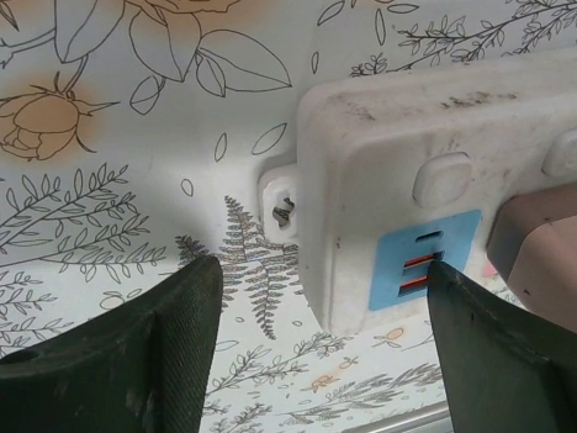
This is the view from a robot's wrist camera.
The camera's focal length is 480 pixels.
Operator: Could you check if point 313,103 is closer to the camera than 0.05 meters?
[A] No [B] Yes
Robot: A
Operator: Could you check if point 135,167 is closer to the camera than 0.3 meters?
[A] No [B] Yes
Robot: B
Operator: Could you check if point 202,178 is closer to the camera than 0.061 meters?
[A] Yes [B] No
Robot: B
Operator: Could you check if point 482,226 is closer to the camera than 0.081 meters?
[A] Yes [B] No
Robot: B
Operator: Could you check if point 220,37 is closer to the camera than 0.3 meters?
[A] Yes [B] No
Robot: A
Operator: Could you check if point 570,227 is closer to the camera than 0.2 meters?
[A] No [B] Yes
Robot: B
Operator: Point 313,103 to point 202,178, how far?
[A] 0.065 meters [B] 0.022 meters [C] 0.038 meters [D] 0.013 meters
Robot: C
